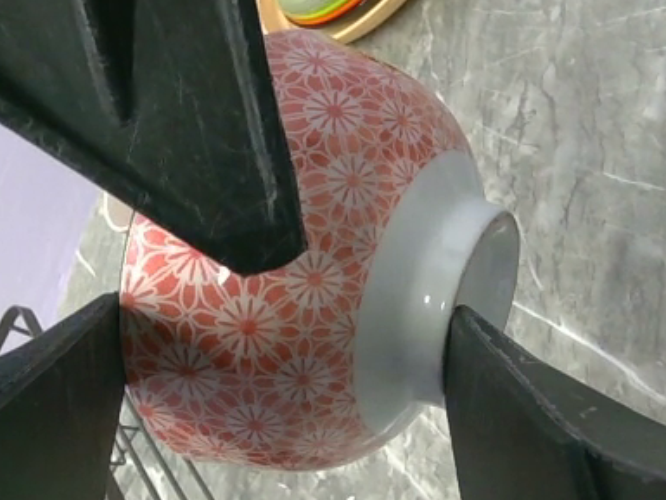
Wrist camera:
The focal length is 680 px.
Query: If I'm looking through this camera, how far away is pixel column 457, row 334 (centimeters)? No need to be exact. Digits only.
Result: 13
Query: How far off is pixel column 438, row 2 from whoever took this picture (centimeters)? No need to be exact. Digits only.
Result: 44
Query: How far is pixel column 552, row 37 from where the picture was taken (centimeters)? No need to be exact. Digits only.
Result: 37
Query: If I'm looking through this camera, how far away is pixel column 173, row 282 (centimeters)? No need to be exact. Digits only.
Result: 13
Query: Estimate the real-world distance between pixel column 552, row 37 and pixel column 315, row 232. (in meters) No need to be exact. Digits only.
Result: 0.30
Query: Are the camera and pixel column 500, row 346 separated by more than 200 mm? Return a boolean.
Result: False
